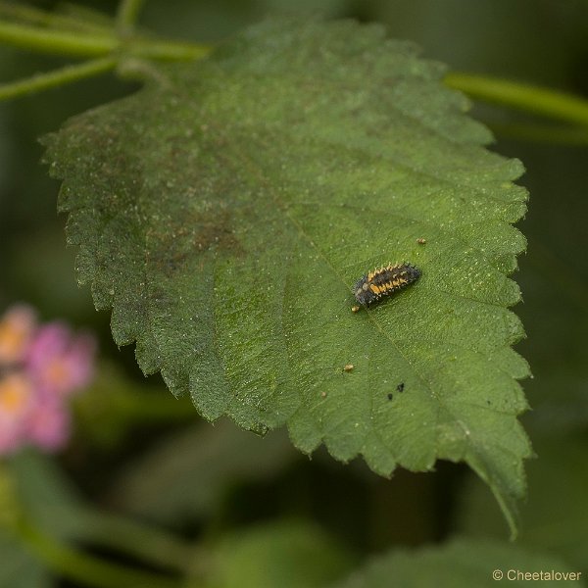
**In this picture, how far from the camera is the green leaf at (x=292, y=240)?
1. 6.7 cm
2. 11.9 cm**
2

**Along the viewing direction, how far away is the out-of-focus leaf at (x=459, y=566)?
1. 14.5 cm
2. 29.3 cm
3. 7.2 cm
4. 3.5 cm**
1

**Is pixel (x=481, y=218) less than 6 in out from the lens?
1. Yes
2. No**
1

